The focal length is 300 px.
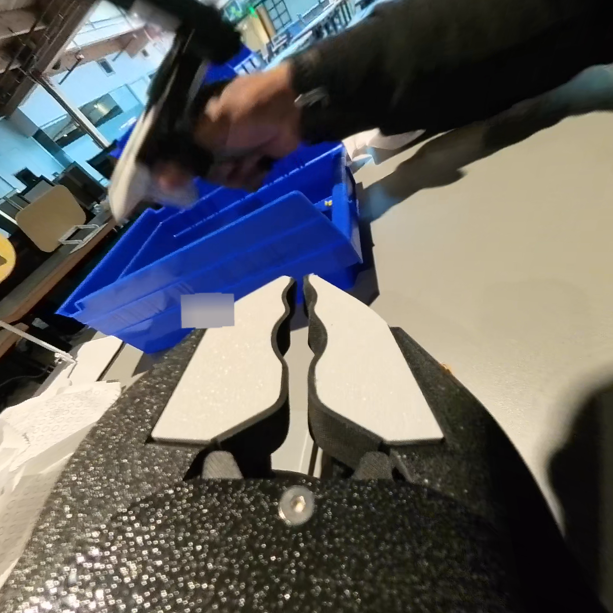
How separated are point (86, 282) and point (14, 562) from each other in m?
0.242

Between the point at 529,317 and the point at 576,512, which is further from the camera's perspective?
the point at 529,317

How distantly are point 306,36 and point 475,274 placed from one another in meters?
6.178

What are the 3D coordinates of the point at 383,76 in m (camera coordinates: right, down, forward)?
(0.062, -0.188, 0.242)

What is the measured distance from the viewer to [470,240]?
0.748ft

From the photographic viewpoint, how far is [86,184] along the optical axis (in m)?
2.444

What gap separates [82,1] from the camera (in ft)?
14.383

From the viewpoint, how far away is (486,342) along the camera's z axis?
0.172 metres

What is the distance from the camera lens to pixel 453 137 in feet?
1.113

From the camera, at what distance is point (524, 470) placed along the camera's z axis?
5.9 cm

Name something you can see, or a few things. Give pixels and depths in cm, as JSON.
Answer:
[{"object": "pale grey table", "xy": [502, 256], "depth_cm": 20.5}, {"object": "dark sleeve", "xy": [444, 46], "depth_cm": 23.1}]

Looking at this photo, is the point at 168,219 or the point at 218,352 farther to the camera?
the point at 168,219

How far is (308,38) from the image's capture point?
4.608m

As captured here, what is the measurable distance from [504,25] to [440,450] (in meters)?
0.313

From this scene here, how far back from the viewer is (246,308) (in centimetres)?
10.3

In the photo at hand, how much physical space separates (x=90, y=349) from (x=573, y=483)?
55.2 centimetres

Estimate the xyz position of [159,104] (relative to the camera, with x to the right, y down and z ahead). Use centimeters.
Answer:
(-10.9, -15.0, 21.5)

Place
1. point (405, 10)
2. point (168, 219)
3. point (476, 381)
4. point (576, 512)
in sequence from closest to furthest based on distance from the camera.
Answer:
1. point (576, 512)
2. point (476, 381)
3. point (405, 10)
4. point (168, 219)
